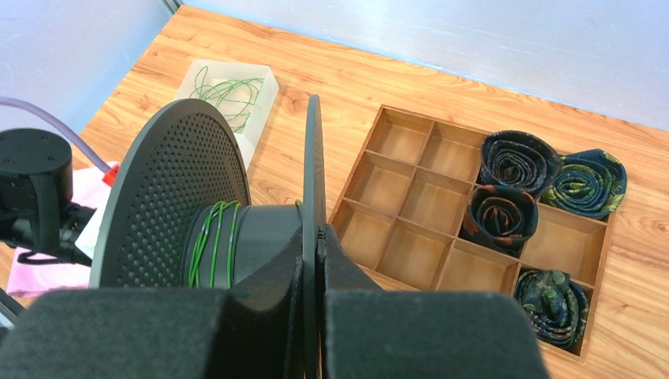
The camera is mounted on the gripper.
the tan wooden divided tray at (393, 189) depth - 0.54 m
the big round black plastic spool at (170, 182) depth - 0.14 m
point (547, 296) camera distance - 0.39 m
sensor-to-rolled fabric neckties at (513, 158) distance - 0.49 m
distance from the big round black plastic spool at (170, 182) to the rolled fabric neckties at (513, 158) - 0.48 m
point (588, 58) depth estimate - 0.46 m
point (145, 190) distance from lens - 0.13 m
